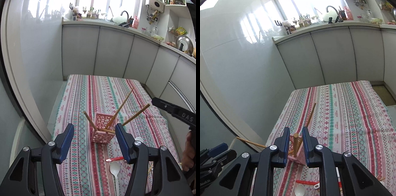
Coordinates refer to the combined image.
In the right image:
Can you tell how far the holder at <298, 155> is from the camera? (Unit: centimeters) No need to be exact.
22 centimeters from the camera.
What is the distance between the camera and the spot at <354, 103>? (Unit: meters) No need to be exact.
I'd say 0.43 meters.
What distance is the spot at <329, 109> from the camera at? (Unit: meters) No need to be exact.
It's about 0.47 meters away.
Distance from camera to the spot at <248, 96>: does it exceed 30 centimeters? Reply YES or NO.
YES.
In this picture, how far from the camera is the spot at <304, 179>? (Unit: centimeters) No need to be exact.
The camera is 22 centimeters from the spot at <304, 179>.
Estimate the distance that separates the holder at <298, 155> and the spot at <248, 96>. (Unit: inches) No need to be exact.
That's roughly 20 inches.
